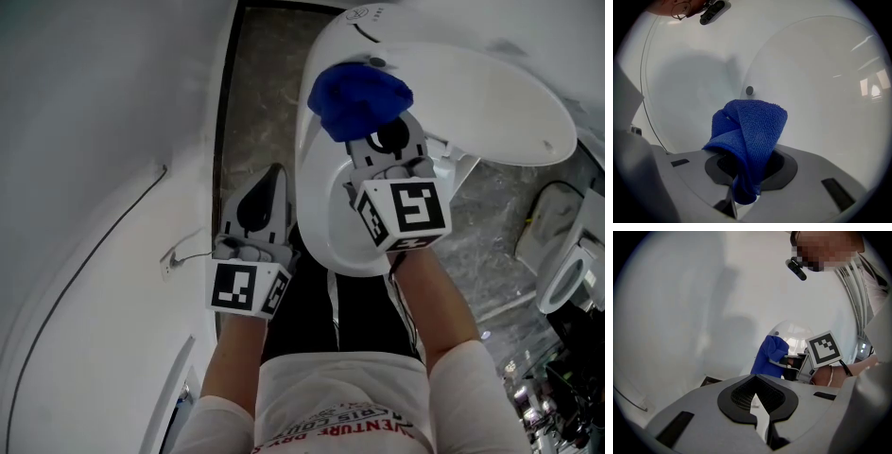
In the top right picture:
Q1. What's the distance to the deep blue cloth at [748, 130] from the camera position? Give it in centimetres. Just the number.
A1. 7.6

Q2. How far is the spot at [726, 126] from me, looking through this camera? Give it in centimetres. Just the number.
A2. 10.5

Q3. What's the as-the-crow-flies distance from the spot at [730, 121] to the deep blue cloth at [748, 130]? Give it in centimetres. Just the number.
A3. 4.5

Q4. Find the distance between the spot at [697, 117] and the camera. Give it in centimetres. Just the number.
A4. 39.9

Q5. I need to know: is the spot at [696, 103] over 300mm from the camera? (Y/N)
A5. Y.

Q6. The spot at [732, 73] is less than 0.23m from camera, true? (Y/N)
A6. N.

